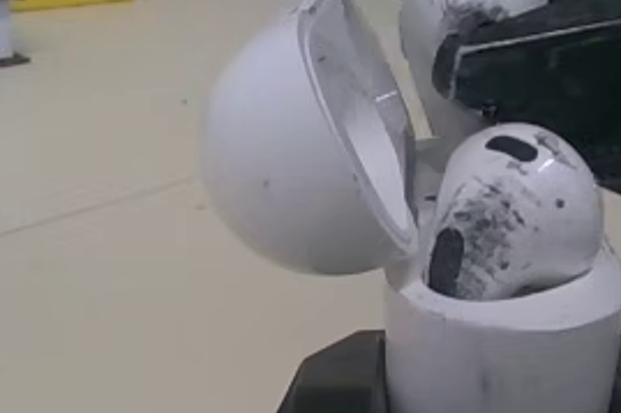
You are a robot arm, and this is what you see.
> How broad is the white earbud seen at (518,213) (cm)?
about 1.3 cm
> From where this photo was taken, how far away is the white earbud seen at (518,213) (cm)?
about 7.1 cm
